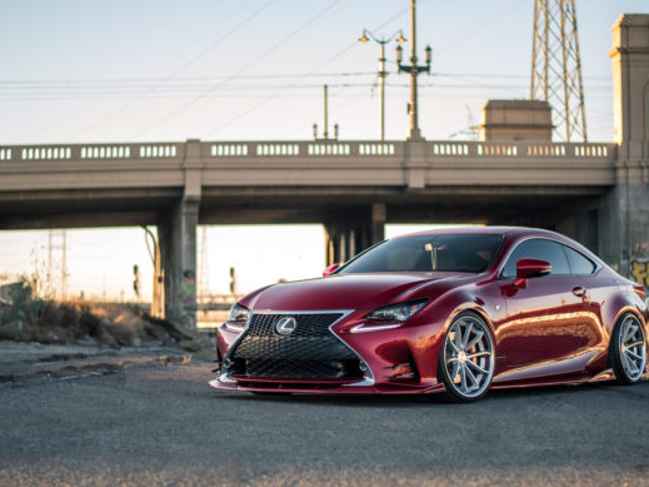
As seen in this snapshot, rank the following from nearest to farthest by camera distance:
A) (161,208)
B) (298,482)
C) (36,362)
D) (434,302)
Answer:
(298,482), (434,302), (36,362), (161,208)

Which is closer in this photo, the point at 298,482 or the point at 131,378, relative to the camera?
the point at 298,482

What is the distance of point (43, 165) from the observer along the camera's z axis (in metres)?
42.6

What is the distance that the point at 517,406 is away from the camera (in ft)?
24.9

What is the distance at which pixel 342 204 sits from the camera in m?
49.4

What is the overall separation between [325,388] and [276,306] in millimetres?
773

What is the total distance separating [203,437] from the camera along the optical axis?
18.8 ft

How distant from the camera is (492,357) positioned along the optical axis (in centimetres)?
806

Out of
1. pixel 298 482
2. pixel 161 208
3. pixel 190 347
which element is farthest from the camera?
pixel 161 208

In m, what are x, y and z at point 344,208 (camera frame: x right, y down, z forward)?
(1.02, -1.79, 51.95)

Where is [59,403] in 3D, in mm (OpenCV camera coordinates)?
(-1949, 1177, 7509)

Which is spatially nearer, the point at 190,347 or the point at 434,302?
the point at 434,302

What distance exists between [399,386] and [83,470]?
3.19 meters

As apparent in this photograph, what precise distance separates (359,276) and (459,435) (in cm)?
277

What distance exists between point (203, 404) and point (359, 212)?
144ft

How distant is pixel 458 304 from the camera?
307 inches

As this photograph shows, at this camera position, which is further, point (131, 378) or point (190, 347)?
point (190, 347)

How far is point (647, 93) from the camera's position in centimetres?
4594

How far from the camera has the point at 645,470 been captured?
15.8 ft

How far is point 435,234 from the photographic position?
937cm

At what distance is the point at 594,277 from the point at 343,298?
306 cm

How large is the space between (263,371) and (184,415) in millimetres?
1134

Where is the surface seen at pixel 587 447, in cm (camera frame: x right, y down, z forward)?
(142, 110, 550)
